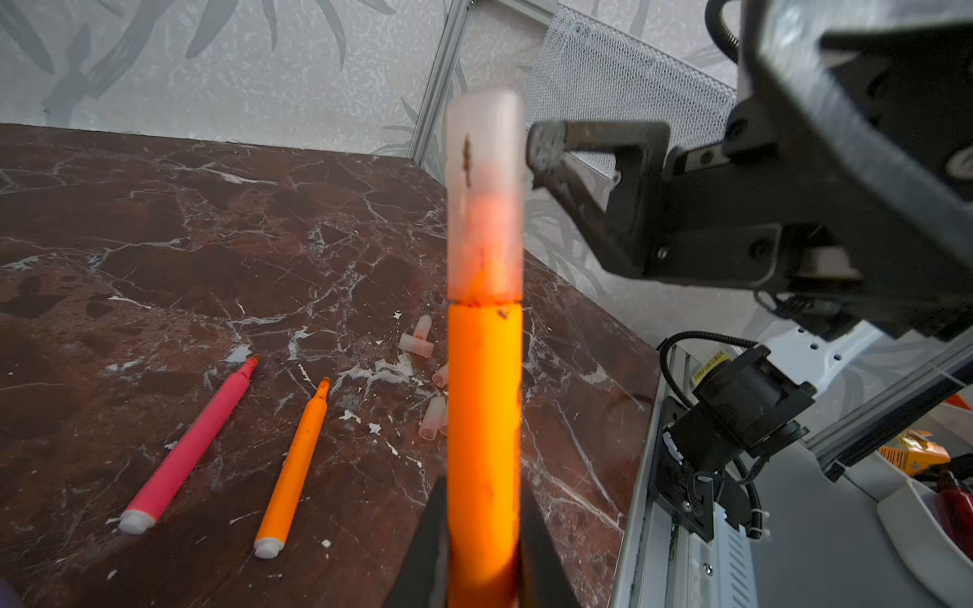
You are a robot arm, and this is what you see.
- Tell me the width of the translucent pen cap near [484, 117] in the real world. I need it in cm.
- approximately 1.4 cm
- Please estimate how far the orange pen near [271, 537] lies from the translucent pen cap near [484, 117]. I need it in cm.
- approximately 23.8 cm
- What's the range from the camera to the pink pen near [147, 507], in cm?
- approximately 18.0 cm
